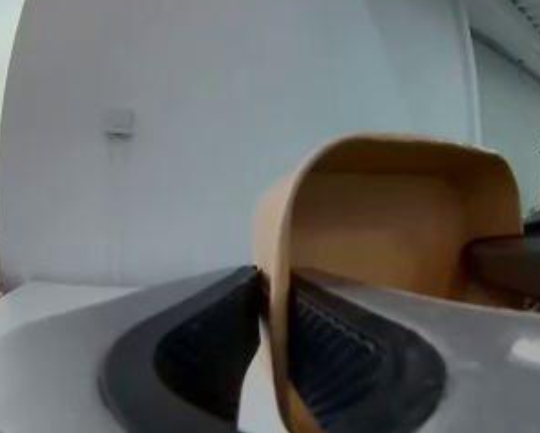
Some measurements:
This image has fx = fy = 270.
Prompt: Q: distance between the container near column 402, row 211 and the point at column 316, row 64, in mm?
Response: 965 mm.

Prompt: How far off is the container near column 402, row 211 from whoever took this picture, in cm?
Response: 15.7 cm.

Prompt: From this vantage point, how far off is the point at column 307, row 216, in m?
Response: 0.136 m.

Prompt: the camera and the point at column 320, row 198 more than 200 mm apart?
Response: No.

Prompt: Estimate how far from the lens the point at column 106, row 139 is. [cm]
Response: 70.8 cm.

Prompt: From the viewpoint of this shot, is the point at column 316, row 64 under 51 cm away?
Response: No.

